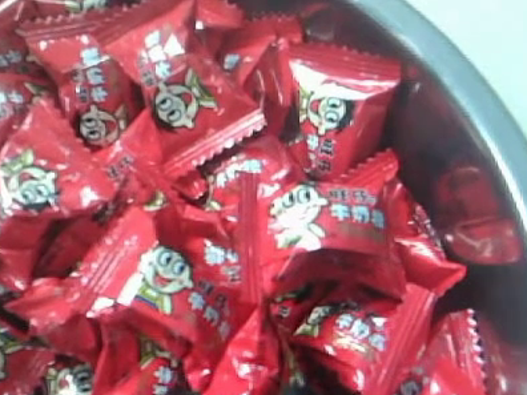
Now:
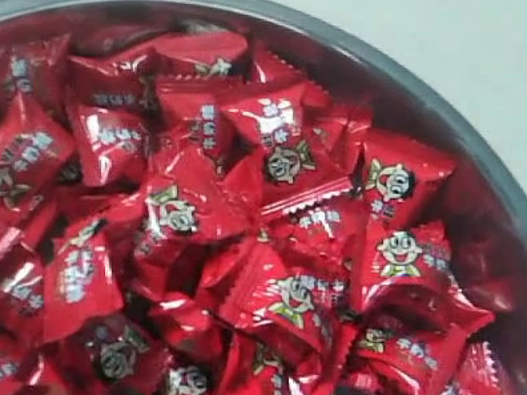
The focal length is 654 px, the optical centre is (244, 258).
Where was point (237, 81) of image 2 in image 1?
[116, 12]
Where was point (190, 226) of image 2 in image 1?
[49, 197]
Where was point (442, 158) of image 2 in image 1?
[385, 66]
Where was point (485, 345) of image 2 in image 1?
[468, 312]
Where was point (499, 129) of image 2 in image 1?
[519, 14]
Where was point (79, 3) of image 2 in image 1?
out of view
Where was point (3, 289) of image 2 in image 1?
out of view
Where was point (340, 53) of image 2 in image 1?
out of view
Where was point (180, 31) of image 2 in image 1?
out of view
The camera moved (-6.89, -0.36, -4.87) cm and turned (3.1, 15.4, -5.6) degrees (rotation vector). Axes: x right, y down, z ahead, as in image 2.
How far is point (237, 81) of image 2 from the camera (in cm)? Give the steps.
Same point in image 1: (116, 12)
Lens distortion: small
Without the rotation = (116, 12) rotated by (-3.1, -15.4, 5.6) degrees = (-51, 11)
Disparity in x = -51 - 237 = -288 px
Pixels from centre = -51 - 244 = -295 px
Depth = (focal length * move right - pixels from centre * move ahead) / disparity = (654 * (-6.89) - (-295) * (-4.87)) / (-288) = (-4506.06 - 1436.65) / (-288) = -5942.71 / (-288) = 20.6 cm
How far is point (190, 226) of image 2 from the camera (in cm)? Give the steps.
Same point in image 1: (49, 197)
Lens distortion: small
Without the rotation = (49, 197) rotated by (-3.1, -15.4, 5.6) degrees = (-156, 197)
Disparity in x = -156 - 190 = -346 px
Pixels from centre = -156 - 244 = -400 px
Depth = (focal length * move right - pixels from centre * move ahead) / disparity = (654 * (-6.89) - (-400) * (-4.87)) / (-346) = (-4506.06 - 1948) / (-346) = -6454.06 / (-346) = 18.7 cm
